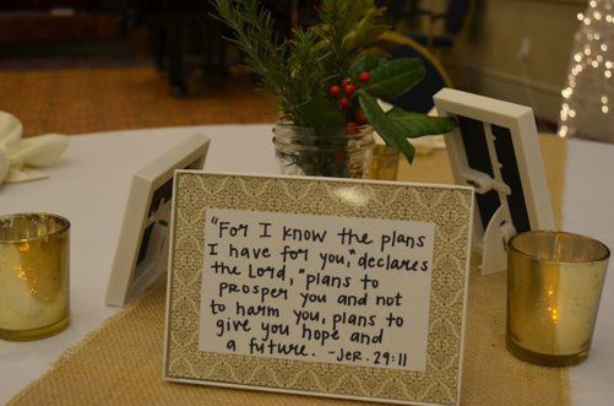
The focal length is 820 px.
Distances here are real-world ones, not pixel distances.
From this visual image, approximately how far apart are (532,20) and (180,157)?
5023mm

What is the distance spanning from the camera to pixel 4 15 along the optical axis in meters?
8.89

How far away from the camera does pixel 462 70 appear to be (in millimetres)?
6614

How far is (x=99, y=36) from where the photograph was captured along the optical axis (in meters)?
9.05

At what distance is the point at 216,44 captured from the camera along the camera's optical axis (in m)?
7.34

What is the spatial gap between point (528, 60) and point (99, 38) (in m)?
5.20

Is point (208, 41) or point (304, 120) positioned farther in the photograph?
point (208, 41)

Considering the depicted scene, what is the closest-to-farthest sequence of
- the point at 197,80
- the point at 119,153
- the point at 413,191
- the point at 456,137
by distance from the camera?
the point at 413,191
the point at 456,137
the point at 119,153
the point at 197,80

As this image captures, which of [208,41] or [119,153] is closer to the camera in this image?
[119,153]

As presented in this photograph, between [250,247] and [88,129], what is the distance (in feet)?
15.3

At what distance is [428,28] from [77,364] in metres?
6.52

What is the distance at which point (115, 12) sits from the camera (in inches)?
355

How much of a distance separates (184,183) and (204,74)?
6458mm

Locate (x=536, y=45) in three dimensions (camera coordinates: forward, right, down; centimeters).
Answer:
(545, 153, -104)

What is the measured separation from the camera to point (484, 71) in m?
6.19

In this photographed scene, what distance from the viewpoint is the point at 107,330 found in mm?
793

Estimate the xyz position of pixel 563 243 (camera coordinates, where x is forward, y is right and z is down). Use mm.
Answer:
(762, 239, 38)

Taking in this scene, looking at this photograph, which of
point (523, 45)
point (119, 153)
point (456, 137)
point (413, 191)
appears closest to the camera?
point (413, 191)

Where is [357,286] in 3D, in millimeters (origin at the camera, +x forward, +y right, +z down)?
(679, 42, 69)

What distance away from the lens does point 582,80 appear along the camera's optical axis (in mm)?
4206

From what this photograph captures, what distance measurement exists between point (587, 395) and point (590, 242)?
140 millimetres

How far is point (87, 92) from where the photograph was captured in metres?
6.47
